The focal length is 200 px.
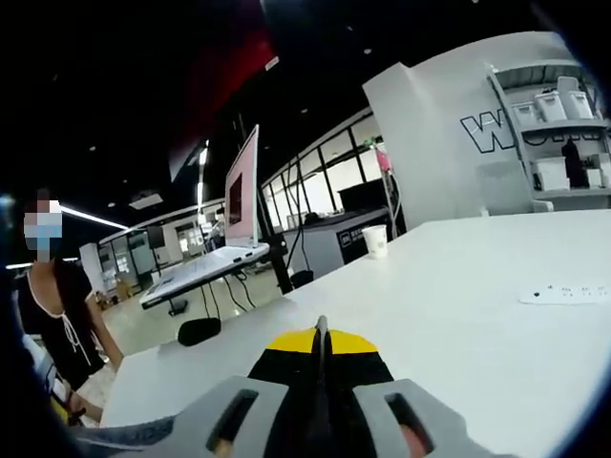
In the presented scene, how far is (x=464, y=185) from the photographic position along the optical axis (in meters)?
1.772

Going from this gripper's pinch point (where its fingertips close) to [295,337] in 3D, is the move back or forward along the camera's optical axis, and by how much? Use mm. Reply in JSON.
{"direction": "back", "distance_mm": 33}

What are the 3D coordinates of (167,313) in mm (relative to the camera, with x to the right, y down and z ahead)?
(-2534, 1261, 2524)

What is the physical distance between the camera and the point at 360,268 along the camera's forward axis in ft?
1.670

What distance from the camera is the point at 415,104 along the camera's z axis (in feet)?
5.902

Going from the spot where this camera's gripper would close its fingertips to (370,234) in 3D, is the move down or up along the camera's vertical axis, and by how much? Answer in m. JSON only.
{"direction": "up", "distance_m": 0.068}

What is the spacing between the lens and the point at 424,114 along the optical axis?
1792mm

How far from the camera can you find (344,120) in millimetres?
3416

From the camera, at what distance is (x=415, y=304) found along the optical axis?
10.52 inches

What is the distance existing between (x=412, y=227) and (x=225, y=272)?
8.141 feet

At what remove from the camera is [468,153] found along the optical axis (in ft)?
5.423

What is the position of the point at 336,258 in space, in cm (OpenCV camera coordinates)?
(19.8, 20.3, 210.2)

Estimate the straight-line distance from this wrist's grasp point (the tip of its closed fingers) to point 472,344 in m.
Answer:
0.163

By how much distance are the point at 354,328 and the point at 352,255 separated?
6.168 ft

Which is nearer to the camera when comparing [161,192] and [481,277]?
[481,277]

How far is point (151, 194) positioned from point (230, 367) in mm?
5493

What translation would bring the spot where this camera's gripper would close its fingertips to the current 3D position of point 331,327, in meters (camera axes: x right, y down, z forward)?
(0.010, 0.077, 0.151)

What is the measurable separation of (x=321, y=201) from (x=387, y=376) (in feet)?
15.900

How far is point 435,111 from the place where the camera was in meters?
1.692

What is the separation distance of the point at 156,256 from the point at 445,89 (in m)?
4.854

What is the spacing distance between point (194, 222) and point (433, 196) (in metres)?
6.441

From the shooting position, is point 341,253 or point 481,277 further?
point 341,253

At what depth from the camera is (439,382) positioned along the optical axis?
0.399 ft

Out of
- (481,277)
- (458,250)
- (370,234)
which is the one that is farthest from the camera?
(370,234)

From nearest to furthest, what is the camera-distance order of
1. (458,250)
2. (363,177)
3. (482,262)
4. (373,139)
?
(482,262) → (458,250) → (373,139) → (363,177)

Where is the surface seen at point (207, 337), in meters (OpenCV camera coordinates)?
(-0.207, 0.186, 0.305)

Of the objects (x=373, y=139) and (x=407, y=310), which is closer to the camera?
(x=407, y=310)
